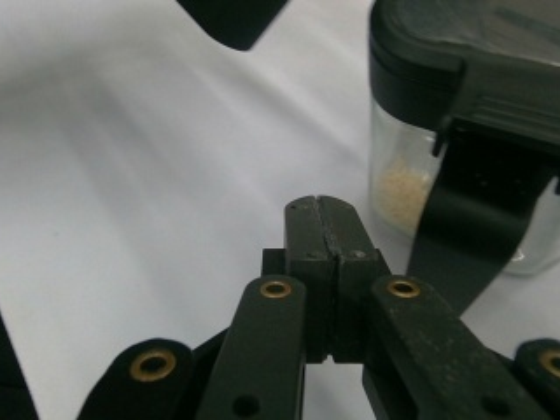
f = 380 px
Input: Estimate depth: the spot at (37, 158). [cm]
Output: It's 21.3 cm away.
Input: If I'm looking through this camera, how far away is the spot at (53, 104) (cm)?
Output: Maybe 23.2 cm.
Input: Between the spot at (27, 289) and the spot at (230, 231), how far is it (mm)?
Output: The distance is about 98 mm.
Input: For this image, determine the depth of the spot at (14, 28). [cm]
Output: That's 27.9 cm.
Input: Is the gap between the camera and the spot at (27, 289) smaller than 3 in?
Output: No.
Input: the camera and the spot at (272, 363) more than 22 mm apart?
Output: Yes.
